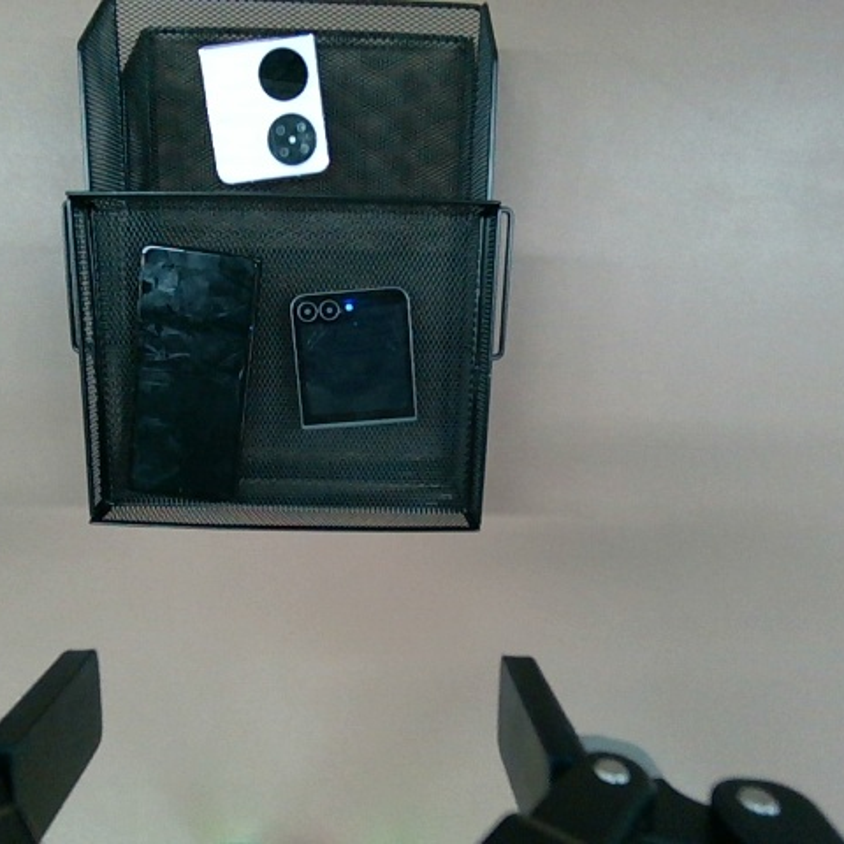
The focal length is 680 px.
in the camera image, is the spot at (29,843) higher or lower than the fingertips lower
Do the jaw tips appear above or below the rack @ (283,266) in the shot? below
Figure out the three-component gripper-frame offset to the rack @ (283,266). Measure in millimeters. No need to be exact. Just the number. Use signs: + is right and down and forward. (-27, -126, 267)
